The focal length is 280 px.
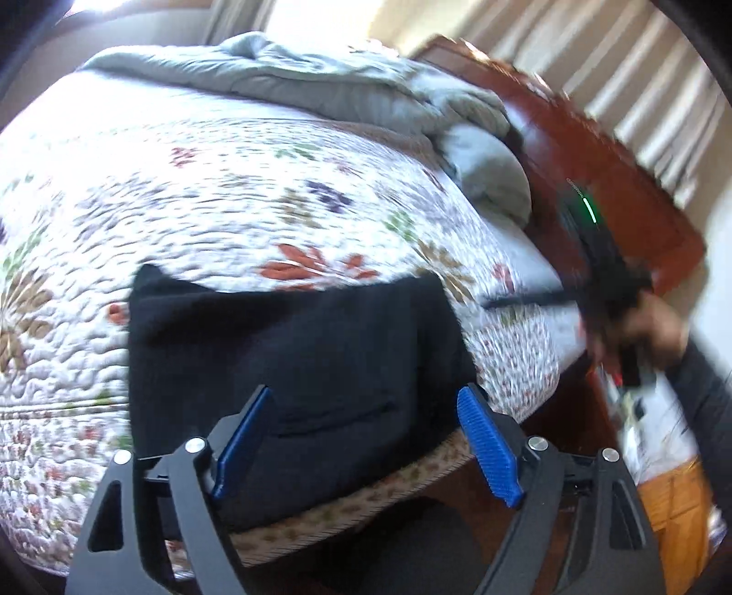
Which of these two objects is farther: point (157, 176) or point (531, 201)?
point (531, 201)

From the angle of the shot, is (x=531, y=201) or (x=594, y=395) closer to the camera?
(x=594, y=395)

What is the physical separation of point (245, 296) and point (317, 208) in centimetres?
22.0

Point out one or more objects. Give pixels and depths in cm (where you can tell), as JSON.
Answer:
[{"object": "floral quilt", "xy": [229, 192], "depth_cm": 33.5}, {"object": "grey blanket", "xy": [320, 83], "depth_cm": 61.3}, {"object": "pillow", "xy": [494, 170], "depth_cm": 66.6}, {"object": "red-brown wooden headboard", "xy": [595, 151]}]

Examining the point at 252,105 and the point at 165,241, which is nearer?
the point at 165,241

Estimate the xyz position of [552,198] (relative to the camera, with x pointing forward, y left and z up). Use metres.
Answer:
(0.796, -0.681, 0.412)

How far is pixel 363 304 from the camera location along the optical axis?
0.809 ft

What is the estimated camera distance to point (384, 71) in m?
0.608

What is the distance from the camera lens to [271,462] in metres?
0.171

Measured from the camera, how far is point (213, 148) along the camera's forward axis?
0.394 meters

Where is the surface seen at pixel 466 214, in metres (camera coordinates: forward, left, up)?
(0.630, -0.247, 0.238)

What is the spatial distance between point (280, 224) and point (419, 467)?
0.329 meters

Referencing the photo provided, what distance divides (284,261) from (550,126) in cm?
116.6

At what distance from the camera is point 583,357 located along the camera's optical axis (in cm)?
61.4

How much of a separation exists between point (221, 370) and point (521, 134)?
1258 millimetres

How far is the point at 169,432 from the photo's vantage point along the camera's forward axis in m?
0.161

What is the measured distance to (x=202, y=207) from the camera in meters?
0.299

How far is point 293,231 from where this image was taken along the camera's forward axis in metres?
0.341
